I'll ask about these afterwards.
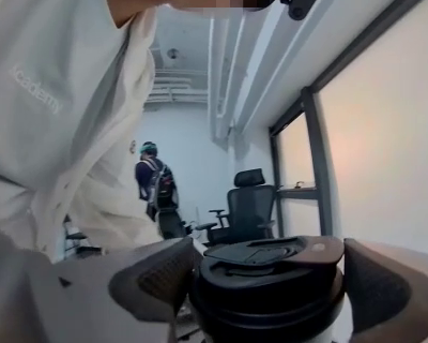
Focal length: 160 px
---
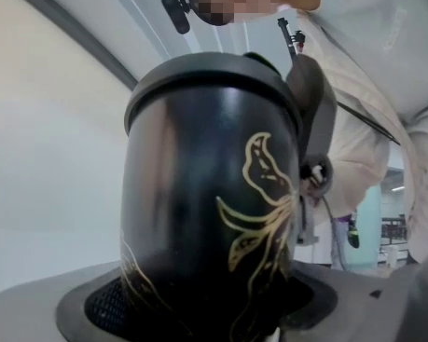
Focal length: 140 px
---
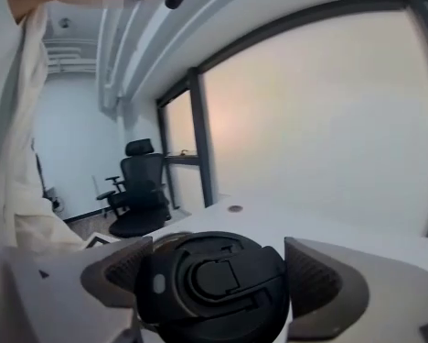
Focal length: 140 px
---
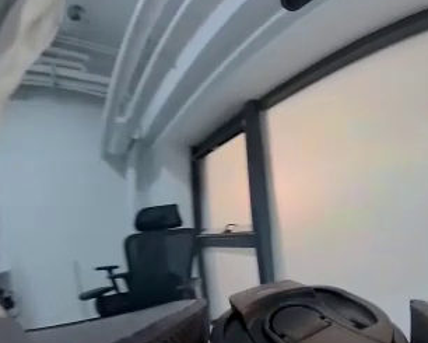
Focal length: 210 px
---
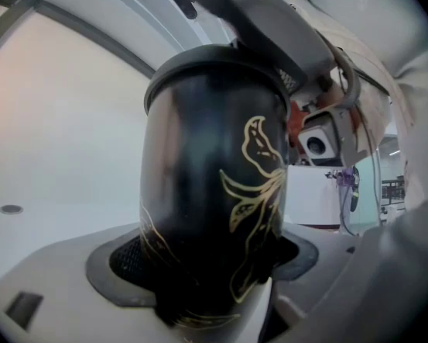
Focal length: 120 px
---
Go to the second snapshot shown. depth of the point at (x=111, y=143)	0.84 meters.
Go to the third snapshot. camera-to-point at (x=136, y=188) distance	1.49 meters.
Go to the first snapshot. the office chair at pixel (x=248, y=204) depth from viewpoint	1.64 meters.
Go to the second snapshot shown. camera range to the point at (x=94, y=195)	0.70 meters.
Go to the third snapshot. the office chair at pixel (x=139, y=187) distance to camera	1.49 meters.
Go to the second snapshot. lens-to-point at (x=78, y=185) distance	0.60 meters.
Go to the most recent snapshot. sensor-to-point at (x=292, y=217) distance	2.32 meters.
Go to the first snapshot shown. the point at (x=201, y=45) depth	2.18 meters.
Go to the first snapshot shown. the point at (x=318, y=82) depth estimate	1.08 meters.
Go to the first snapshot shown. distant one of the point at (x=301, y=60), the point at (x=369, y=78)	The point at (x=301, y=60).
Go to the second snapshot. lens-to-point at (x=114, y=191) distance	0.85 meters.
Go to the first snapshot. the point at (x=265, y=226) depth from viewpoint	1.33 meters.
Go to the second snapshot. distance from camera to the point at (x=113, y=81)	0.82 meters.
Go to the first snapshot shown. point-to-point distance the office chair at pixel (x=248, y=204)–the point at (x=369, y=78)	1.50 meters.
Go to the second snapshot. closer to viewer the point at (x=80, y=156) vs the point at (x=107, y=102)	The point at (x=80, y=156).
